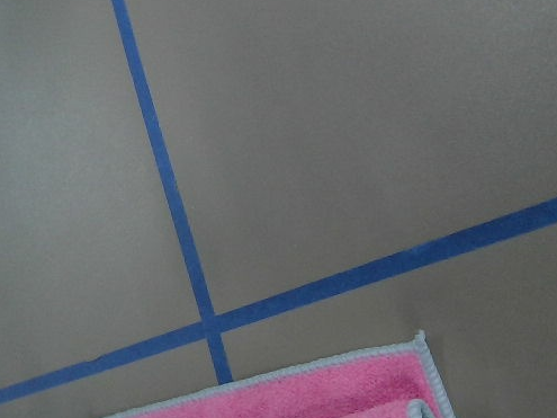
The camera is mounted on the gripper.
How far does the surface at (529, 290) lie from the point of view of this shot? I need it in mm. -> 221 mm.
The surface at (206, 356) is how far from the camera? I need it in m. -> 0.30 m.
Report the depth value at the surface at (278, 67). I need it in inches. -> 11 in.
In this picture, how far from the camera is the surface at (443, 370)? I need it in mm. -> 236 mm.
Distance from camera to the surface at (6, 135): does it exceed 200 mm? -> Yes.
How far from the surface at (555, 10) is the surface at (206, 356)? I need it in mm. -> 245 mm.
